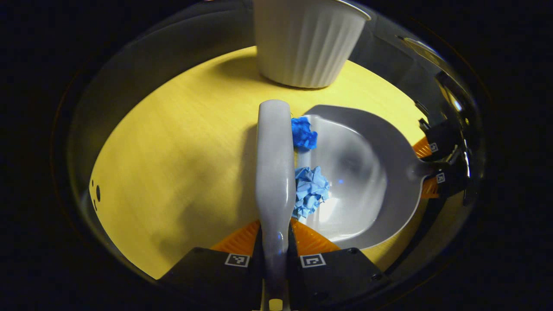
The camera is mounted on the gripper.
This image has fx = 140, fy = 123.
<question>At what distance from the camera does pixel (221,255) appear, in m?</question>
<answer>about 0.064 m</answer>
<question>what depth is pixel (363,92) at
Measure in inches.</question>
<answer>about 9.1 in</answer>
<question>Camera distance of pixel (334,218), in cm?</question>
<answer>about 14.0 cm</answer>
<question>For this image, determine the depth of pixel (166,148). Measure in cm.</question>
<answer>about 16.7 cm</answer>
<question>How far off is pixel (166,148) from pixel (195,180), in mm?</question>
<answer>about 87 mm</answer>
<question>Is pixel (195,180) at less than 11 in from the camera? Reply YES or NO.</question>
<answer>YES</answer>
